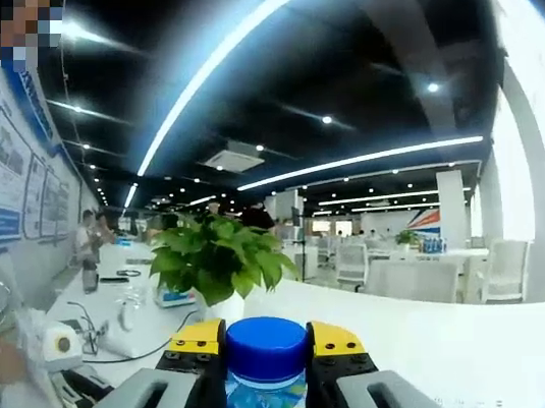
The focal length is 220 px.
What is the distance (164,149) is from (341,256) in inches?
145.17

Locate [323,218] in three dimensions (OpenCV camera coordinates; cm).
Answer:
(122.8, 33.6, 509.6)

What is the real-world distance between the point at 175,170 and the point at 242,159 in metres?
1.693

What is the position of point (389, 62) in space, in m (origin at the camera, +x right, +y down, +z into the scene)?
(1.350, -1.659, 1.819)

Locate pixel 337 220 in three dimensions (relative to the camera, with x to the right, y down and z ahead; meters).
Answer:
(1.541, 0.373, 4.931)

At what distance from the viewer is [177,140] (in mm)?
3558

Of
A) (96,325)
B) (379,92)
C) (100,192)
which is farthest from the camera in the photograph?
(100,192)

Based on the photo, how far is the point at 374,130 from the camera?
3071mm

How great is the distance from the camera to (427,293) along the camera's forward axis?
69.3 centimetres

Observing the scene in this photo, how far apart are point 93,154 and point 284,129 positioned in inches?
163.94

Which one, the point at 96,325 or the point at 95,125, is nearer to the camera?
the point at 96,325

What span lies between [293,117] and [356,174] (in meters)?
2.233

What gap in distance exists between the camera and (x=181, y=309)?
618mm

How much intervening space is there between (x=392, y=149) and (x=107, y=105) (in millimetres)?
4789

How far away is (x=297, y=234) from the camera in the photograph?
13.470ft

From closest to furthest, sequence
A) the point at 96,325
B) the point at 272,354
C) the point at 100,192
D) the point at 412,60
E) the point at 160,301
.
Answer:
the point at 272,354
the point at 96,325
the point at 160,301
the point at 412,60
the point at 100,192

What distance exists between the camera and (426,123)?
2616 mm

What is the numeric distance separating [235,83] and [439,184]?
474.0 centimetres

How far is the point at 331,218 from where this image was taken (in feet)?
16.492

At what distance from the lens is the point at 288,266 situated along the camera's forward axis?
528 millimetres

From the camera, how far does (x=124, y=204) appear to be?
4.503m

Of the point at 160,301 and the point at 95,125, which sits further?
the point at 95,125

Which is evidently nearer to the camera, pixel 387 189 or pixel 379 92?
pixel 379 92
